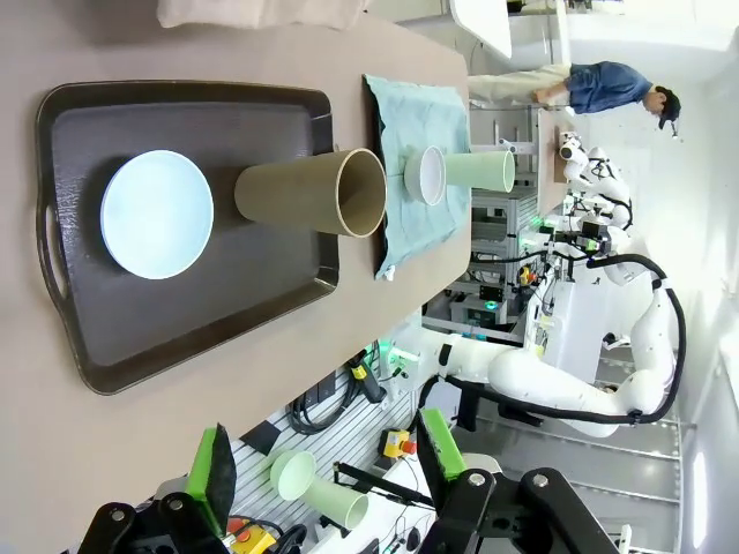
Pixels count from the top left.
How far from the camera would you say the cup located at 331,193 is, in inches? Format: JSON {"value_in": 14.5}
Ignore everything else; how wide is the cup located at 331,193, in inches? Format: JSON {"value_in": 2.7}
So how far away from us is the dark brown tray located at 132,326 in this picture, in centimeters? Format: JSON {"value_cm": 38.2}
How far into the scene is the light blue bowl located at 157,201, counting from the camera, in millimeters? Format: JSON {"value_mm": 344}
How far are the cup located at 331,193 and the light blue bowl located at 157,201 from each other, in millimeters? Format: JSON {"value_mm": 160}
